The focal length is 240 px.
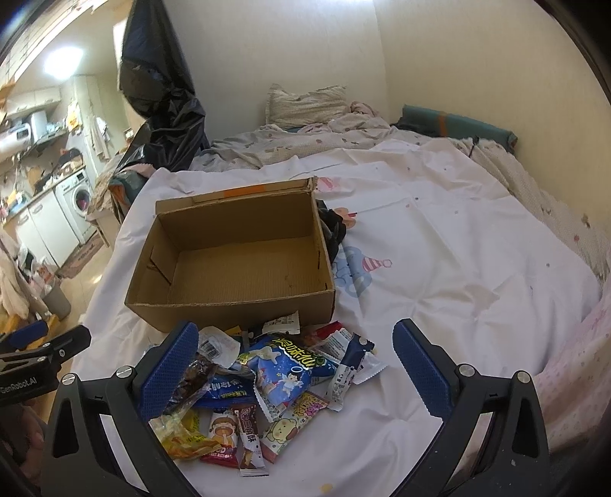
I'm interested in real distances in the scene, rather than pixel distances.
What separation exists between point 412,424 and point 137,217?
0.72 m

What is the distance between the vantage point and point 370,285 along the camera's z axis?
351 mm

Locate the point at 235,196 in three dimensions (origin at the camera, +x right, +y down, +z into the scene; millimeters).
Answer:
(-143, -138, 535)

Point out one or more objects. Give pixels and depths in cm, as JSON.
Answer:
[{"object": "dark garment", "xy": [334, 230], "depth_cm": 45.9}, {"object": "cardboard box", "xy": [233, 309], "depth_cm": 26.1}]

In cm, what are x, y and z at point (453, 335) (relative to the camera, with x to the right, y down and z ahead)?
(20.3, 10.5, 24.1)

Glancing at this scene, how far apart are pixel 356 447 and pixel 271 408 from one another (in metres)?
0.10

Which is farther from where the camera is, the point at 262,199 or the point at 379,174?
the point at 379,174

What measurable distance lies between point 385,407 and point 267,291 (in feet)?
0.80

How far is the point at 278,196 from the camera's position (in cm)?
36.3

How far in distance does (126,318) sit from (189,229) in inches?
8.59

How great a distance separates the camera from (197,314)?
0.27 metres

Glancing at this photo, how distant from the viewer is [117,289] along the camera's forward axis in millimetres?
414

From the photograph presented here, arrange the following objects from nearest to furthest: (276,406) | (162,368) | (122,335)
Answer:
(162,368), (276,406), (122,335)

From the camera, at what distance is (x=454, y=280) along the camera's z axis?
30.3 centimetres

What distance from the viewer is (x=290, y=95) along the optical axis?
4.434 ft

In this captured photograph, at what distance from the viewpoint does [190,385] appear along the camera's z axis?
214 millimetres

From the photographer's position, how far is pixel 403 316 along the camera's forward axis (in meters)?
0.30

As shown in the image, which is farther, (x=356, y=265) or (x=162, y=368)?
(x=356, y=265)
